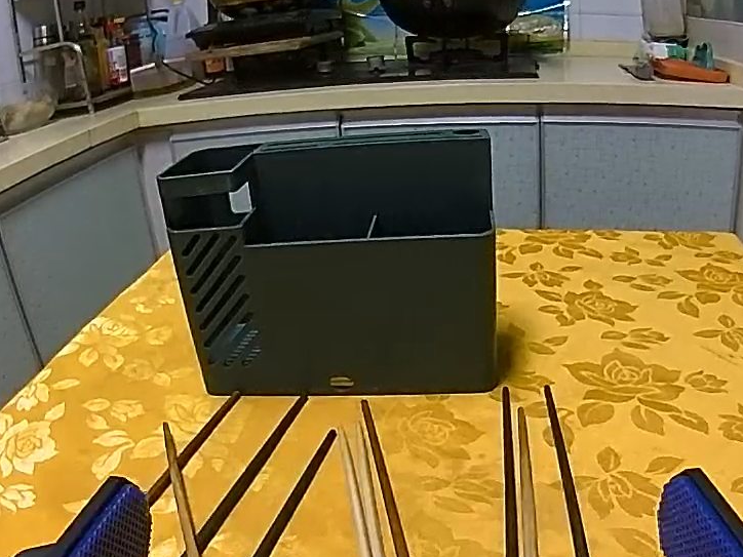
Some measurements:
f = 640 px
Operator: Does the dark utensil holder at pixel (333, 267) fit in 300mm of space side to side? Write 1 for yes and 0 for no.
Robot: 1
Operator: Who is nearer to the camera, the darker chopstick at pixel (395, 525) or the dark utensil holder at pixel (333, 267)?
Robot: The darker chopstick.
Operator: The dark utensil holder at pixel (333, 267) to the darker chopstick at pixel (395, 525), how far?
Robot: Approximately 16.1cm.
